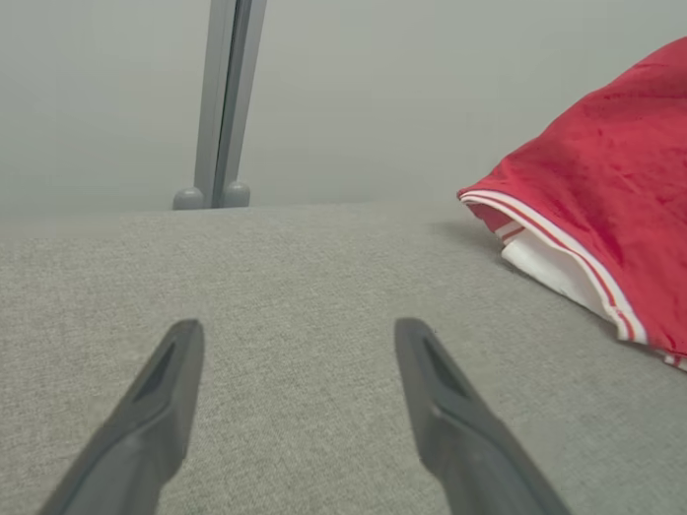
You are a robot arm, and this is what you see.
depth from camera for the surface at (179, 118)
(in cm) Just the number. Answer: 55.8
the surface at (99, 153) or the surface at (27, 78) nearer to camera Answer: surface at (27, 78)
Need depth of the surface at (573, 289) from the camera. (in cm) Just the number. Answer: 32.6
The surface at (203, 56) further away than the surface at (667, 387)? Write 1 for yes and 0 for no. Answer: 1
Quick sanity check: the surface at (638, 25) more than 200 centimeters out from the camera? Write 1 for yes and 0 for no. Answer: 0
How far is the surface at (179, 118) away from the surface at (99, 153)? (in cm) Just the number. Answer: 9.9
